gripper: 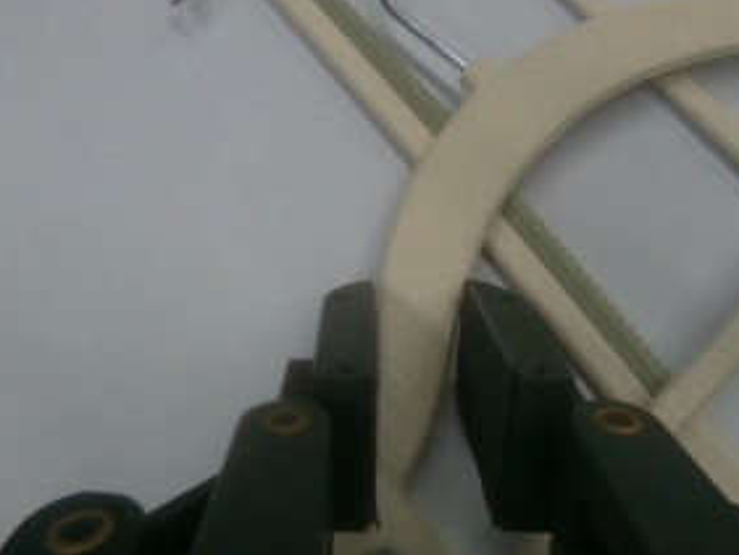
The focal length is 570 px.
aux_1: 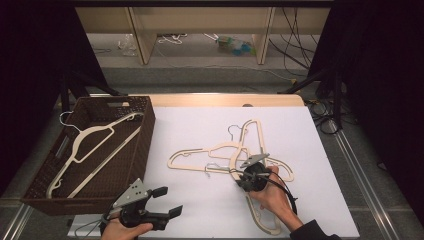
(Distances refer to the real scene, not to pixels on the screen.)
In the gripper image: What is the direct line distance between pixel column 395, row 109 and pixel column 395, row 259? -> 2 inches.
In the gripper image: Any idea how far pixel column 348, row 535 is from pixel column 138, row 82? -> 4 inches.
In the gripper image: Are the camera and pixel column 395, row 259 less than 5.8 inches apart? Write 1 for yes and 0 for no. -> 1
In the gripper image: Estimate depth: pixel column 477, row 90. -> 4 inches.
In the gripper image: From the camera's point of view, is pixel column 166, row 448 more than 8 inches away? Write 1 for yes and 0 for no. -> 0
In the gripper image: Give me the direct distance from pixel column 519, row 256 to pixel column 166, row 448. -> 3 inches.
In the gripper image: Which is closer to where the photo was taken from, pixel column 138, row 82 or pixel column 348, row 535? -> Pixel column 348, row 535.
